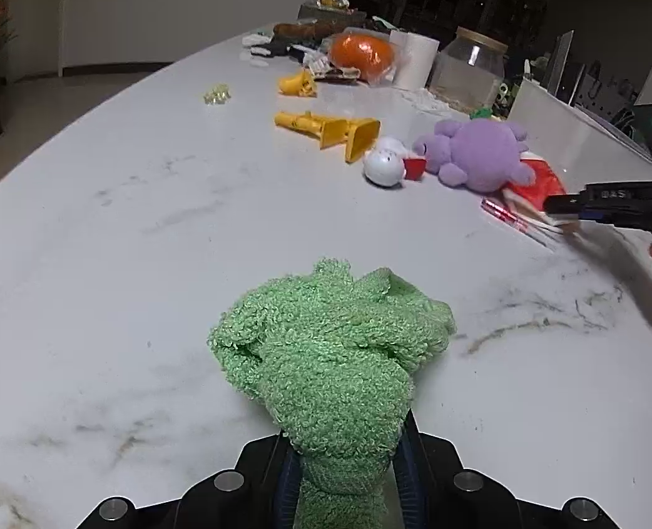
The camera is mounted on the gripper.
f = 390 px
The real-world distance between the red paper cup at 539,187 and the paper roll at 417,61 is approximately 15.3 inches.
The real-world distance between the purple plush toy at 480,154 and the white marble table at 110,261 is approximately 11.6 inches.
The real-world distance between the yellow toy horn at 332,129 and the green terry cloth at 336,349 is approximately 10.8 inches.
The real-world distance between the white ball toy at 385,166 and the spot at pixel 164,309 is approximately 7.7 inches.
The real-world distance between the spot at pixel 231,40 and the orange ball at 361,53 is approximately 14.5 inches.
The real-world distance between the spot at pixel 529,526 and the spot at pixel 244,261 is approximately 7.3 inches.
